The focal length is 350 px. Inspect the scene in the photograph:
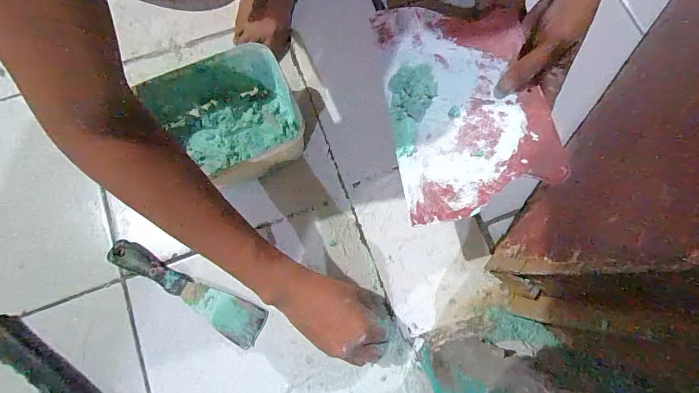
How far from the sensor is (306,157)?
46.0 centimetres

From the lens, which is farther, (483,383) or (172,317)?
(172,317)

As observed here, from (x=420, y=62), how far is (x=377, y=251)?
0.218 meters

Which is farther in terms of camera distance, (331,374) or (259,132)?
(259,132)

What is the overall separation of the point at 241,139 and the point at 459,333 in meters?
0.357

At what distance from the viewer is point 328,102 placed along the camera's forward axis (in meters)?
0.467

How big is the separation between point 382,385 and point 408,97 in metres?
0.320

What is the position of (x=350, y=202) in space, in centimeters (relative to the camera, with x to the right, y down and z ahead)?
(0.1, 0.7, 44.2)

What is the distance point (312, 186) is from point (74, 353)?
0.329 meters

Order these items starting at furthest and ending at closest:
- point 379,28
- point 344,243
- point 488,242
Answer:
1. point 344,243
2. point 488,242
3. point 379,28

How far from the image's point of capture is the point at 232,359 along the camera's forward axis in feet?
1.324

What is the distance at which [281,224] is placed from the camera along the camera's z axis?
44.1 centimetres

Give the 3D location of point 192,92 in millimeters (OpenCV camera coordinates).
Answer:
(-208, -137, 458)

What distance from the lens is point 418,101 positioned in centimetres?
31.1

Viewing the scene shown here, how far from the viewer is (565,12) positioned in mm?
308

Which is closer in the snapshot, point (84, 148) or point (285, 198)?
point (84, 148)

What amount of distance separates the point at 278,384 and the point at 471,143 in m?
0.337

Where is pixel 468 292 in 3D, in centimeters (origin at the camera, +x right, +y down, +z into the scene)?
(13.1, 10.6, 38.2)

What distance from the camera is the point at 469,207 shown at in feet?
0.960

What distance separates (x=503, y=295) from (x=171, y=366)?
1.254ft

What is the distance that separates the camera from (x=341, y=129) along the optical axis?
46.0 cm

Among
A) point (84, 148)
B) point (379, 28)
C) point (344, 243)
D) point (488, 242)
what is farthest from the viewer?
point (344, 243)

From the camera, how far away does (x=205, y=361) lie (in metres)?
0.402
